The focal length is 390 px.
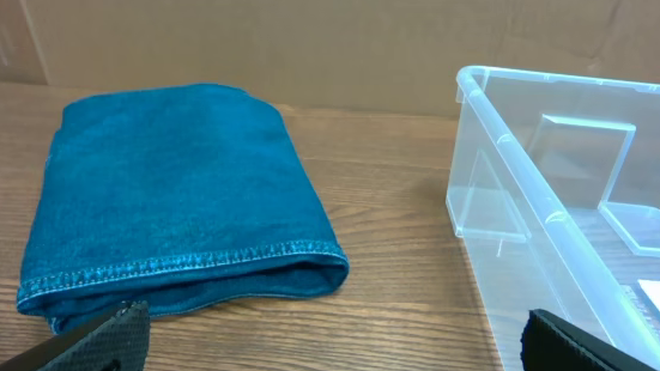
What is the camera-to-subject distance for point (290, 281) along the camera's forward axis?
287 millimetres

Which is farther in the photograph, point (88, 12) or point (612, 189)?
point (88, 12)

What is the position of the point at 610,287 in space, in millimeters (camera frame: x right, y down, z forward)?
(109, 40, 148)

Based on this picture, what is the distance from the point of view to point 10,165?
416 mm

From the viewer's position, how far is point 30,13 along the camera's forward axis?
0.552 metres

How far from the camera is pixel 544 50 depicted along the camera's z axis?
556mm

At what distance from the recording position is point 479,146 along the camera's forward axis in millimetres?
300

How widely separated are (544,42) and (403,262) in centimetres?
42.3

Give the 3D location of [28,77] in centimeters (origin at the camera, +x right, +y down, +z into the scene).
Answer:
(-46.9, -16.8, 60.4)

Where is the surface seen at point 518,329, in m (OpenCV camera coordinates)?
(0.117, 0.090, 0.239)

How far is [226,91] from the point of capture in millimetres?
466

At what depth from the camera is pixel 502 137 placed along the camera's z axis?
9.66 inches

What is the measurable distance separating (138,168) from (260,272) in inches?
5.74

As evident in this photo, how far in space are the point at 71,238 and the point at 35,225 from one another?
0.041m

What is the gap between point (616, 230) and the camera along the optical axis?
0.394m

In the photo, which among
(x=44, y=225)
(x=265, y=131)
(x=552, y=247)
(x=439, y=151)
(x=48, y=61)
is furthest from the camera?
(x=48, y=61)

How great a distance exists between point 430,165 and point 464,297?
0.208 metres

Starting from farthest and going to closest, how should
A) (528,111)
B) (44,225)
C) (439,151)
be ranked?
(439,151), (528,111), (44,225)

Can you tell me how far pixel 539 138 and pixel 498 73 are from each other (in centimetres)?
8.0

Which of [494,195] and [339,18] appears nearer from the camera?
[494,195]

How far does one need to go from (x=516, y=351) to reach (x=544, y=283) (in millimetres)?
64

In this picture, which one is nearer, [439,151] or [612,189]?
[612,189]

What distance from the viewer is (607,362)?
0.219ft
